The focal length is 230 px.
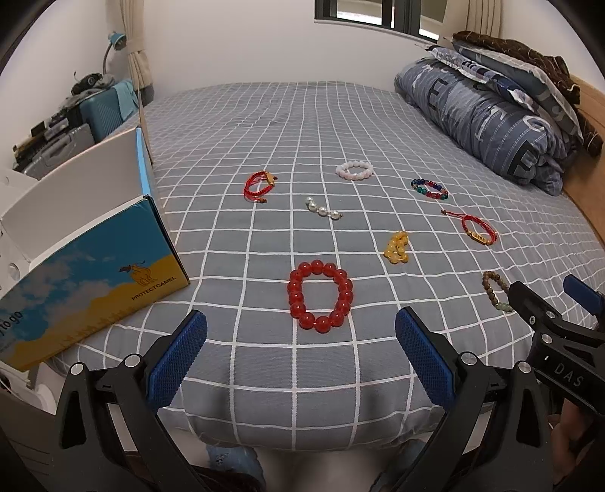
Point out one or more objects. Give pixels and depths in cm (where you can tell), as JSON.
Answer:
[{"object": "open shoe box", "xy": [95, 257]}, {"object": "red bead bracelet", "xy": [320, 301]}, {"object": "grey checked bed", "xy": [340, 114], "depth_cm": 75.1}, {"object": "yellow bead bracelet", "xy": [396, 248]}]

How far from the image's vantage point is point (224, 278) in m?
0.23

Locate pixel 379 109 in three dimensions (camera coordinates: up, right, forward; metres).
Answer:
(0.586, 0.334, 0.818)

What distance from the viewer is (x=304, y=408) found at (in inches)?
5.77

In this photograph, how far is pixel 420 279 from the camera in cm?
23.1

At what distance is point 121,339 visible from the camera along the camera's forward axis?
0.550 ft

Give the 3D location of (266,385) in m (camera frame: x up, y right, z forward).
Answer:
(-0.105, -0.026, 0.155)

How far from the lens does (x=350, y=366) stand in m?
0.17

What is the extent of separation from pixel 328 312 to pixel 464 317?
14.9 centimetres

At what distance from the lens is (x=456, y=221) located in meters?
0.31

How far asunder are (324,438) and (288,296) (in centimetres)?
13.3

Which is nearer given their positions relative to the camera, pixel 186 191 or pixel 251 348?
pixel 251 348

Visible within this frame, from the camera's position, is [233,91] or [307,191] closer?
[307,191]

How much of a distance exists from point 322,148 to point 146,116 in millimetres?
940

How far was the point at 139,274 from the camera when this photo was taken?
174 mm

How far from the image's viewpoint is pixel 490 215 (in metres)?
0.33

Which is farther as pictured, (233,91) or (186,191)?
(233,91)

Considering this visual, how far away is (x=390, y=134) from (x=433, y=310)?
60.2 cm
